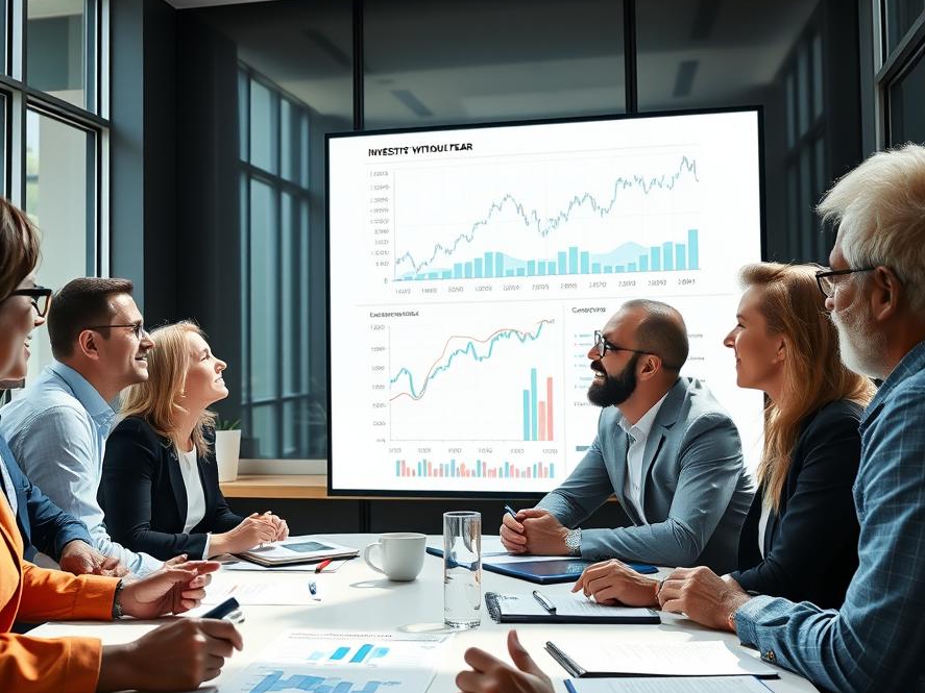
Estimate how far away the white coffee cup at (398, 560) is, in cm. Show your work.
Edge pixels: (363, 555), (425, 555)
Physical size: about 12.5 cm
Size in the image = 425 - 363 = 62 px
Focal length: about 1000 px
Depth = focal length * physical size / size in the image = 1000 * 12.5 / 62 = 201.6 cm
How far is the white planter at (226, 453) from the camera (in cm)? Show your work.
Edge pixels: (228, 429), (228, 482)
Physical size: about 25.0 cm
Size in the image = 482 - 429 = 53 px
Depth = focal length * physical size / size in the image = 1000 * 25.0 / 53 = 471.7 cm
